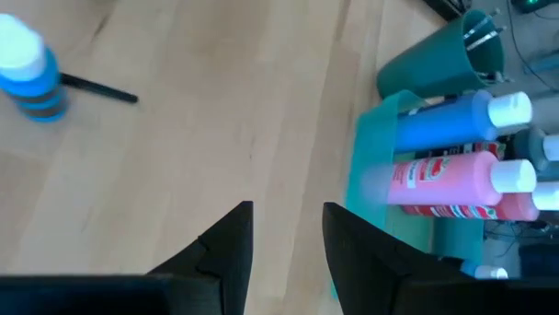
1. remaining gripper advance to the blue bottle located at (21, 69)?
5.9 centimeters.
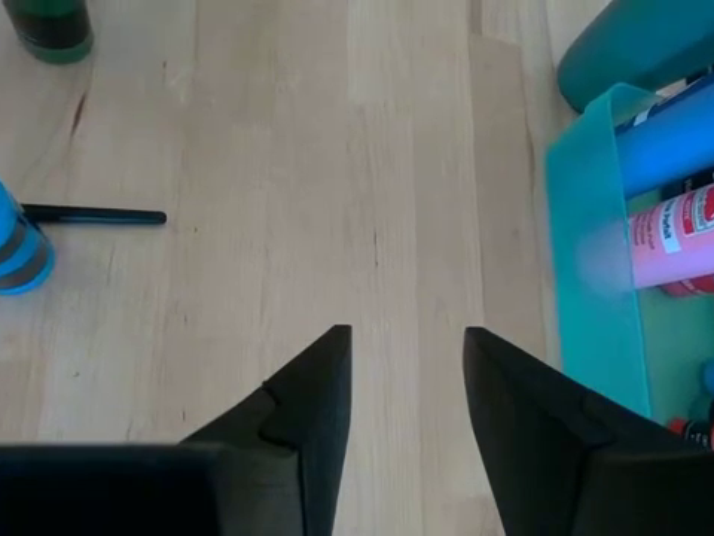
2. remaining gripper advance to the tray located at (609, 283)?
16.9 centimeters.
